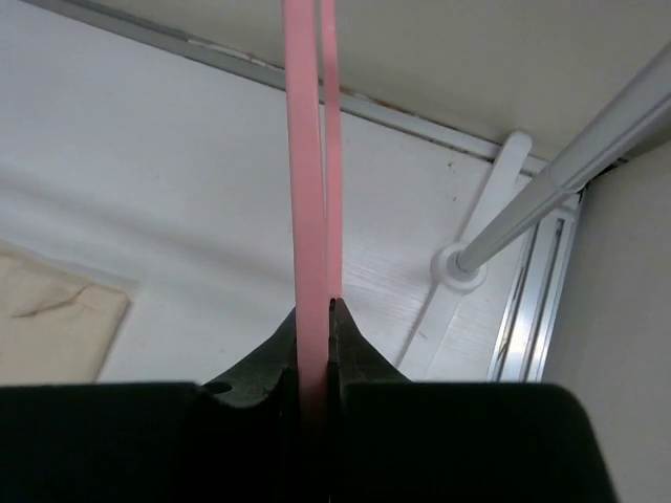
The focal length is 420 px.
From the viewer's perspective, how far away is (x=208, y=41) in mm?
545

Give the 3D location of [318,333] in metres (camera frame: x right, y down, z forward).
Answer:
(-0.004, 0.018, 0.093)

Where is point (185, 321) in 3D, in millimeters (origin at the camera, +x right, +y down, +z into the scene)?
(-169, 74, 458)

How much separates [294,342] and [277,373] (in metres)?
0.02

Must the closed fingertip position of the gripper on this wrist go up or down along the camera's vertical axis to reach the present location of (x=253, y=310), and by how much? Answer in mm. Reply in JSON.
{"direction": "down", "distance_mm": 43}

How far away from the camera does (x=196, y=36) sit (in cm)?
54.4

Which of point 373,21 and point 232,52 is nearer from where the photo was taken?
point 373,21

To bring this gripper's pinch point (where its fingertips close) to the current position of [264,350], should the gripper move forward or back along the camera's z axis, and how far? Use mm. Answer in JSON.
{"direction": "back", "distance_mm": 52}

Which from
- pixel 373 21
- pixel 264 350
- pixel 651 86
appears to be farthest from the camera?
pixel 373 21

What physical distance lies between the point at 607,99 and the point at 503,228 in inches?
8.43

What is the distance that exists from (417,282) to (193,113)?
347mm

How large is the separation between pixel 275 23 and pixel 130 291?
347 mm

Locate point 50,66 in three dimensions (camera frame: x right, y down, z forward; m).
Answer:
(-0.369, -0.242, 0.527)

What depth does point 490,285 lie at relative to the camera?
47.9 cm

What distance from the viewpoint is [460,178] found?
20.05 inches

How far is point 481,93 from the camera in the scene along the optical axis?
460mm

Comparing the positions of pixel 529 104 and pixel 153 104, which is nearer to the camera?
pixel 529 104

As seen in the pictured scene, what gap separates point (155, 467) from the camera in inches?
1.18

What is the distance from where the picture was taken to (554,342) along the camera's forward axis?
18.84 inches

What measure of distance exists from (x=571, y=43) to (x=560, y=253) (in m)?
0.24

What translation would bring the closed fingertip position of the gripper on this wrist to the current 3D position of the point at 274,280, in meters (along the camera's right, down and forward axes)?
(-0.067, 0.010, 0.322)

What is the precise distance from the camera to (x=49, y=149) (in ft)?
1.64

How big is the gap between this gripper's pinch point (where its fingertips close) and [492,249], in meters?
0.25

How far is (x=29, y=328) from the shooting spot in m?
0.42

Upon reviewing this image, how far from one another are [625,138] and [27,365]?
0.52 meters

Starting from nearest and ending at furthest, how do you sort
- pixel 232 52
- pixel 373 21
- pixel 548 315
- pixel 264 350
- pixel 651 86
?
pixel 264 350 < pixel 651 86 < pixel 373 21 < pixel 548 315 < pixel 232 52

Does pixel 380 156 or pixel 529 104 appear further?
pixel 380 156
